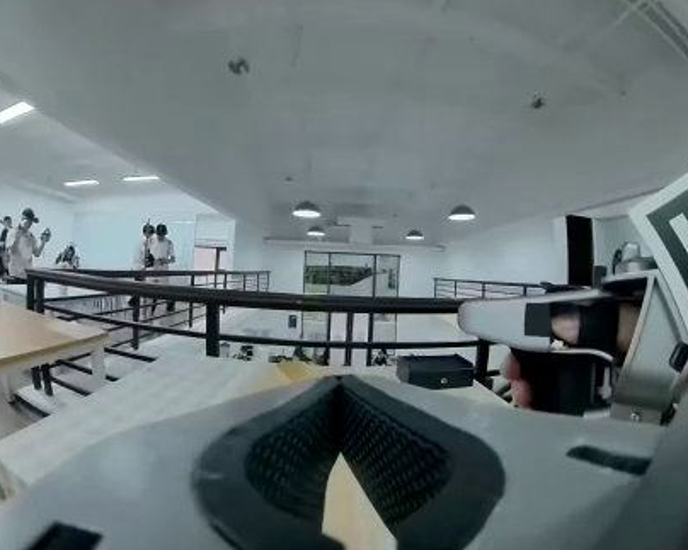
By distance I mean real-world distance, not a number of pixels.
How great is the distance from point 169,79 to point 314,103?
1.981 metres

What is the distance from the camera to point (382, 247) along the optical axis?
7.867m

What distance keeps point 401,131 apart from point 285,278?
210.74 inches

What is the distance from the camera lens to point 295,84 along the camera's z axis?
2.865 meters

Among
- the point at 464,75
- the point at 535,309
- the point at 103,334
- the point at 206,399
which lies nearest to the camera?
the point at 535,309

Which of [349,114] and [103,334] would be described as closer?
[103,334]

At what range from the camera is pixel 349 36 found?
84.06 inches

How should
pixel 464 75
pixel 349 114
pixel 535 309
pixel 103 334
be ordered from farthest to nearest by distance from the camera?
pixel 349 114 > pixel 464 75 > pixel 103 334 > pixel 535 309

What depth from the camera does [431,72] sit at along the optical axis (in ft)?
8.459

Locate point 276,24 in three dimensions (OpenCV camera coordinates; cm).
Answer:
(-68.9, -260.8, 191.8)

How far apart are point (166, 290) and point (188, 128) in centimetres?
267.8

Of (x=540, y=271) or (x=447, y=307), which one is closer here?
(x=447, y=307)

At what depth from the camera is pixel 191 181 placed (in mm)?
3136

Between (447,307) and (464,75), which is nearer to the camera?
(447,307)

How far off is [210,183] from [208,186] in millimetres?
74

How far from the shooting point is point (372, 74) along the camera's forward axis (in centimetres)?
270.3

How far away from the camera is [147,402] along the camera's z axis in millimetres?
560

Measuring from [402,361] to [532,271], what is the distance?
5397 millimetres

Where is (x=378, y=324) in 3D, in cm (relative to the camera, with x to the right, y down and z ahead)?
(106.1, 151.0, 776.7)

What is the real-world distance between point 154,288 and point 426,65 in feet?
11.693

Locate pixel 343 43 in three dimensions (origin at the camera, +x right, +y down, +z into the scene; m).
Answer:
(0.013, -2.597, 2.236)

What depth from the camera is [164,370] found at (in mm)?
772

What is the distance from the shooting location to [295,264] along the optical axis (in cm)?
778.9
